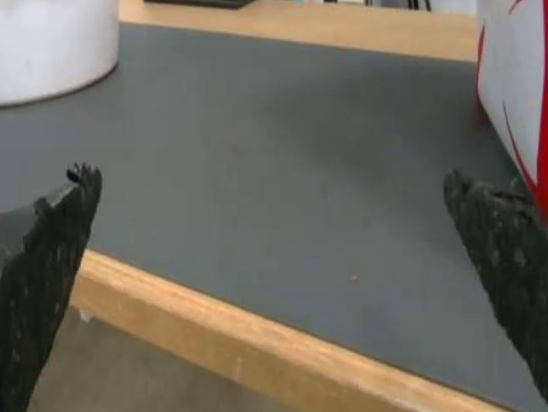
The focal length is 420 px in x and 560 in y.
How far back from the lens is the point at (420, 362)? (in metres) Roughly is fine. 0.20
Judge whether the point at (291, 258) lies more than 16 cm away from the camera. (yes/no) yes
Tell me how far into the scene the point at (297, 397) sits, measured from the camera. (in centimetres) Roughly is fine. 21
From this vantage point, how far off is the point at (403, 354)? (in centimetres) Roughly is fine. 20
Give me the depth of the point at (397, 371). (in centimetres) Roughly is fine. 20
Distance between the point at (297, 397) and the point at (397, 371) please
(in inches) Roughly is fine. 2
